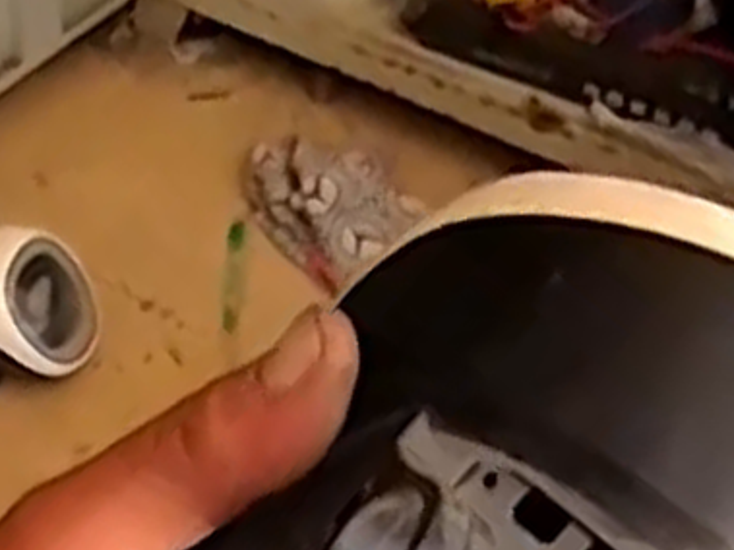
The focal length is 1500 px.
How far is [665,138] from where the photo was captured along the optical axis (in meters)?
1.286

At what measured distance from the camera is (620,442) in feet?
0.770

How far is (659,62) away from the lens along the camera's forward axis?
129.3cm

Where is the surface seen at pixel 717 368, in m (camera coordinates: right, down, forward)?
(0.050, 0.014, 0.233)

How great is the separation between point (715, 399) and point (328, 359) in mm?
60

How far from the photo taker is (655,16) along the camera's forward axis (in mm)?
1294

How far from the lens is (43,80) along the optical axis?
135.9 centimetres

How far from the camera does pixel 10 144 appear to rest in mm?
1302

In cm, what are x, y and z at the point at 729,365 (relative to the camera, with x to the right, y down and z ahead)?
(5.2, 1.4, 23.2)

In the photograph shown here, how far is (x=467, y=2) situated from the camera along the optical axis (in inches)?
51.02

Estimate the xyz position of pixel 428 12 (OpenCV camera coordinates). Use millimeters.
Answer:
(48, -220, 1318)

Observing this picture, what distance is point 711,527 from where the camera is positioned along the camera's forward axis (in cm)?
23.3

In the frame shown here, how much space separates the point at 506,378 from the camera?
0.798 ft
